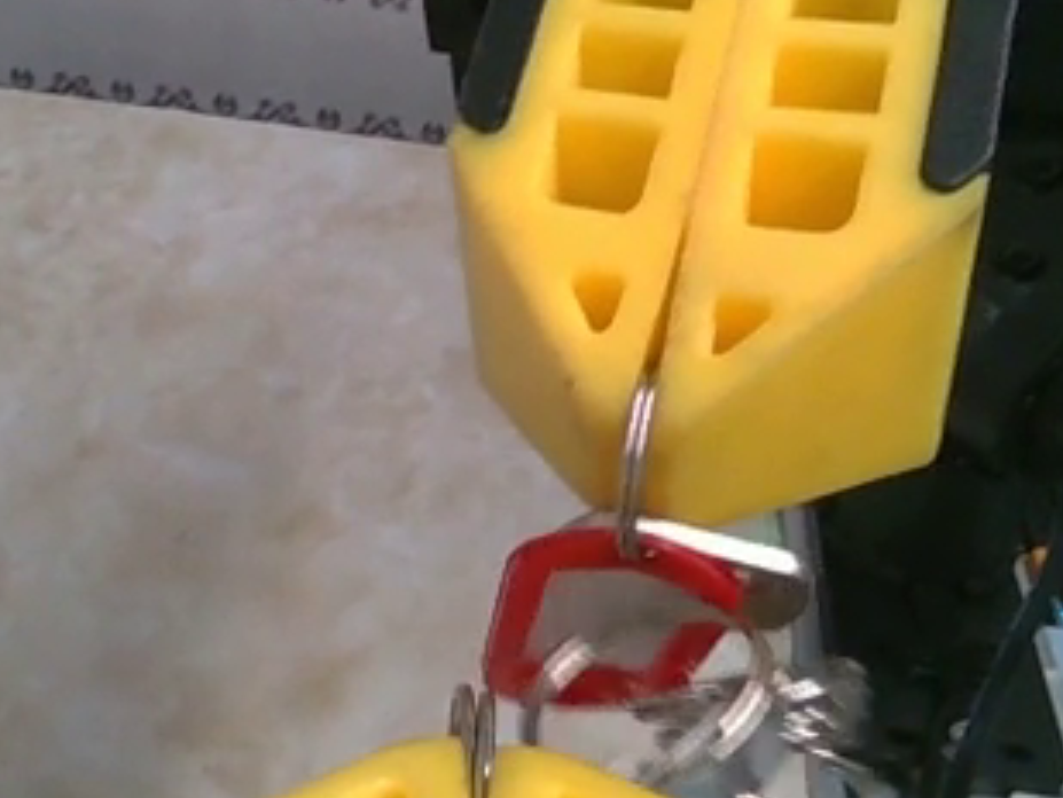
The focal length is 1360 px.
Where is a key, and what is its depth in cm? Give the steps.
Pixel: (569, 579)
Edge pixels: (500, 597), (710, 650)
Size in the image = sqrt((710 - 500)**2 + (650 - 597)**2) = 217 px
Actual size ~ 2.0 cm
Depth = focal length * actual size / size in the image = 1360 * 2.0 / 217 = 12.5 cm
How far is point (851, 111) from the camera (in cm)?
13.1
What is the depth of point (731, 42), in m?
0.131
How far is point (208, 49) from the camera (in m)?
0.748
